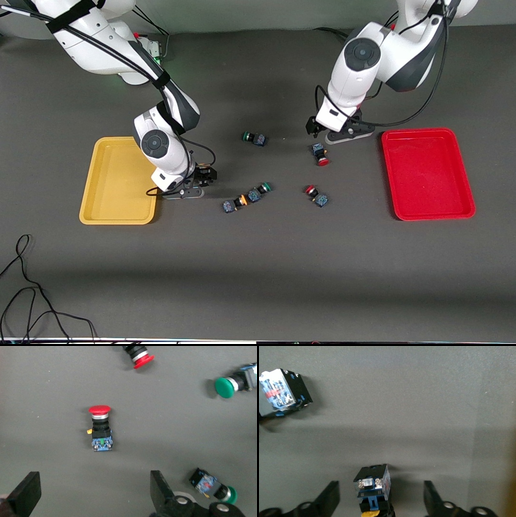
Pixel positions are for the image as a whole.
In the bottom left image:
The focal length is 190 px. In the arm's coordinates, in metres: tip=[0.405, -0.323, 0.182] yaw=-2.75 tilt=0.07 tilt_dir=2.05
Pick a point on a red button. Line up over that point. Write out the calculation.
Red button: pixel (100, 427)
Where the gripper would land: (101, 433)
Offset right in the picture ≈ -0.001 m
Offset up in the picture ≈ 0.011 m
Picture right, in the arm's axes = (cos(yaw), sin(yaw)) = (cos(-2.75), sin(-2.75)) = (-0.924, -0.382)
Picture up, in the arm's axes = (-sin(yaw), cos(yaw)) = (0.382, -0.924)
Move = offset right × picture right + offset up × picture up = -0.001 × (-0.924, -0.382) + 0.011 × (0.382, -0.924) = (0.005, -0.010) m
Target = tip + move = (0.405, -0.323) + (0.005, -0.010) = (0.410, -0.333) m
Length of the move = √(0.005² + (-0.010)²) = 0.011 m
Lined up already (within 0.02 m)? 0.011 < 0.02, so yes
